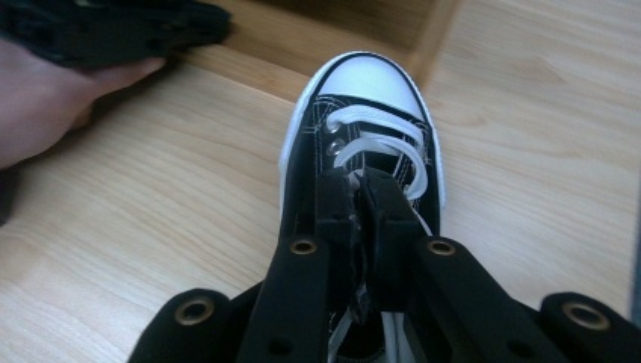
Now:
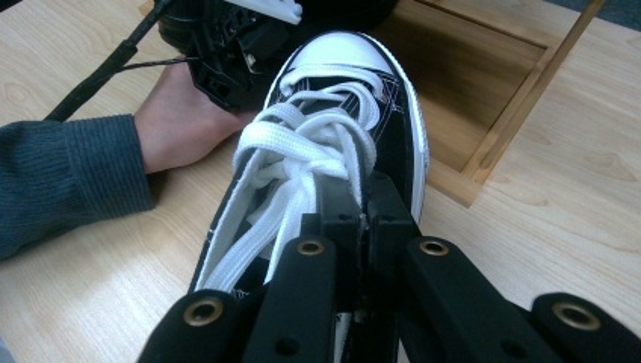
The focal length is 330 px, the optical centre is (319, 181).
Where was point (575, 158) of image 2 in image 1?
[502, 68]
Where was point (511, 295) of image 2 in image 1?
[464, 229]
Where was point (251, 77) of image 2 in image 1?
[83, 12]
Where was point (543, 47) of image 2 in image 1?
out of view
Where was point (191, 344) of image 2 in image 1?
on the gripper
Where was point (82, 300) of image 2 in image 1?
out of view
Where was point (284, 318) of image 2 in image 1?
on the gripper
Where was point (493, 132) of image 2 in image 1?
[415, 53]
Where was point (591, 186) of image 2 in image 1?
[523, 95]
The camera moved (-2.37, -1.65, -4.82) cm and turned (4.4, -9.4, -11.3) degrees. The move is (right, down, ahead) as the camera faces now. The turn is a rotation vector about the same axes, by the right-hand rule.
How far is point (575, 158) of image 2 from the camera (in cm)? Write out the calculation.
Same point in image 1: (502, 68)
Lens distortion: small
Corrected for the turn = (502, 68) rotated by (-4.4, 9.4, 11.3) degrees = (595, 131)
Shift in y = 131 - 158 = -27 px
Pixels from centre = 131 - 181 = -50 px
Depth = (focal length * move down - pixels from centre * move ahead) / shift = (330 * (-1.65) - (-50) * (-4.82)) / (-27) = (-544.5 - 241) / (-27) = -785.5 / (-27) = 29.1 cm
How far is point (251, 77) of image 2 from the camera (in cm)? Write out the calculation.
Same point in image 1: (83, 12)
Lens distortion: small
Corrected for the turn = (83, 12) rotated by (-4.4, 9.4, 11.3) degrees = (193, 23)
Shift in x = 193 - 251 = -58 px
Pixels from centre = 193 - 319 = -126 px
Depth = (focal length * move right - pixels from centre * move ahead) / shift = (330 * (-2.37) - (-126) * (-4.82)) / (-58) = (-782.1 - 607.32) / (-58) = -1389.42 / (-58) = 24.0 cm
